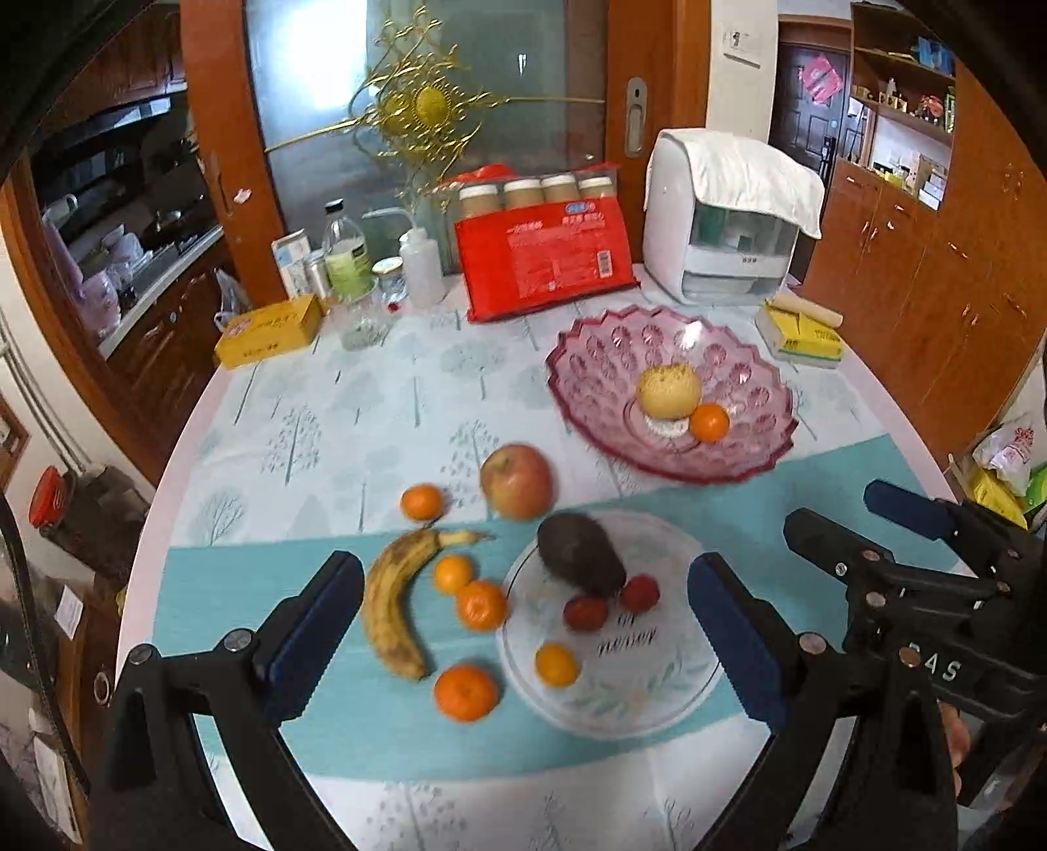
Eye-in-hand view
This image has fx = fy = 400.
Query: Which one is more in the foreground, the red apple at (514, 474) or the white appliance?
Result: the red apple
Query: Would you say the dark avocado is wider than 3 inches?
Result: no
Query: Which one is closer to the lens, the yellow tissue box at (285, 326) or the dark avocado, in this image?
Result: the dark avocado
